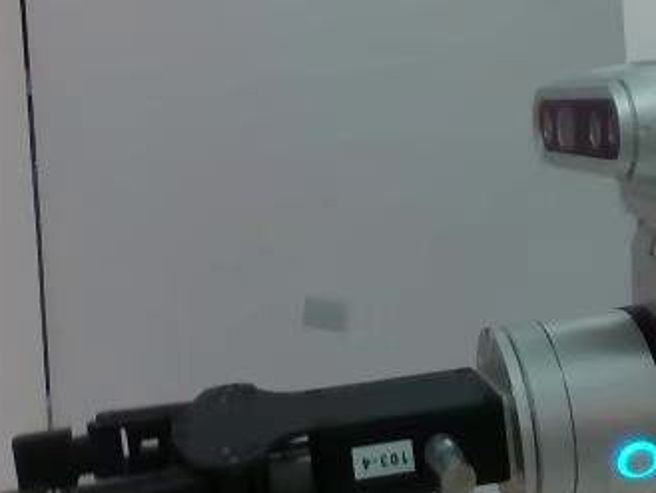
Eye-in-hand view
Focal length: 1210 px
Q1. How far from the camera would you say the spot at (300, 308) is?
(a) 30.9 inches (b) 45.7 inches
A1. (a)

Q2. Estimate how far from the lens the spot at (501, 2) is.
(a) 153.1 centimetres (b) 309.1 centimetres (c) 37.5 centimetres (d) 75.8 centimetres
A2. (d)

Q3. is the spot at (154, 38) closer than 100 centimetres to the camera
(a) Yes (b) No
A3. (a)

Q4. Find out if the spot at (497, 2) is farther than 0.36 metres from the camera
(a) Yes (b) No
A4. (a)

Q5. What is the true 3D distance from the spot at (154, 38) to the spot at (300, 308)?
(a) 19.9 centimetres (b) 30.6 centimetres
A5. (a)

